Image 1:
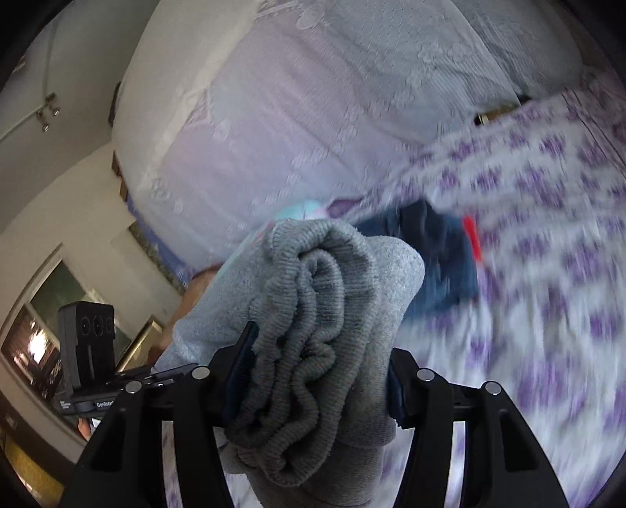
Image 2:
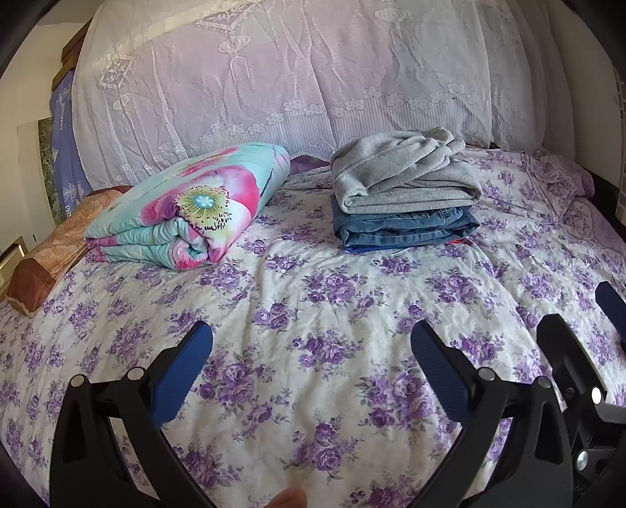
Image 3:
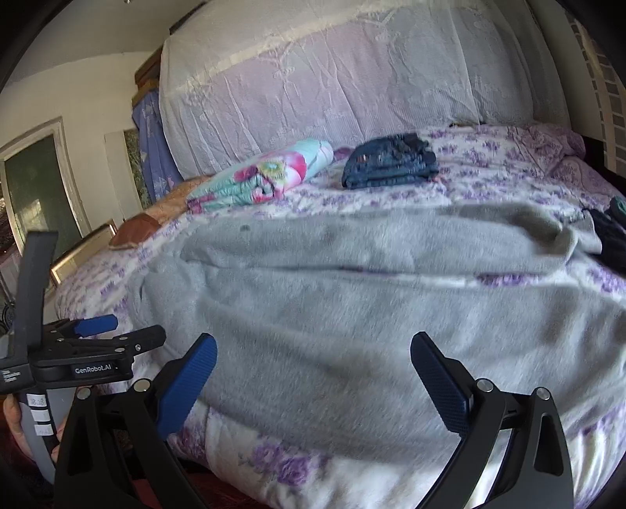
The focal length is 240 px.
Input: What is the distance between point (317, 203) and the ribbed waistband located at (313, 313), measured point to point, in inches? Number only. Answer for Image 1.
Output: 24.3
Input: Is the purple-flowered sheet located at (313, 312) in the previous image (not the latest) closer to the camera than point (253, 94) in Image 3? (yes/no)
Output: yes
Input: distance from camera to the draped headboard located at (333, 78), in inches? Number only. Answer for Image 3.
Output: 28.1
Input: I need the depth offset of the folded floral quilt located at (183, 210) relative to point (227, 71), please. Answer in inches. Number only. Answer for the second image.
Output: -7.4
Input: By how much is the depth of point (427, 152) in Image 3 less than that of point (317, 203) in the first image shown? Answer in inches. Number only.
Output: 7.3
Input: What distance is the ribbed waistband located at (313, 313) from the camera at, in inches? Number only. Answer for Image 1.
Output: 3.7
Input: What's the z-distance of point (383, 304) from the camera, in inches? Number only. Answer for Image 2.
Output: 10.4
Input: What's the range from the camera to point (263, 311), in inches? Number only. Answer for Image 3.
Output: 9.7
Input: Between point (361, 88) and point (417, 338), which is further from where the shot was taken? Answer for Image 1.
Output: point (361, 88)
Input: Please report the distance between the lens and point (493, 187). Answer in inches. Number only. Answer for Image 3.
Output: 16.3
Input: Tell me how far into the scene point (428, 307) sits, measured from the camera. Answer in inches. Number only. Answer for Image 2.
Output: 9.8
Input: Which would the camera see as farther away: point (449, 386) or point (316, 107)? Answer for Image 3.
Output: point (316, 107)
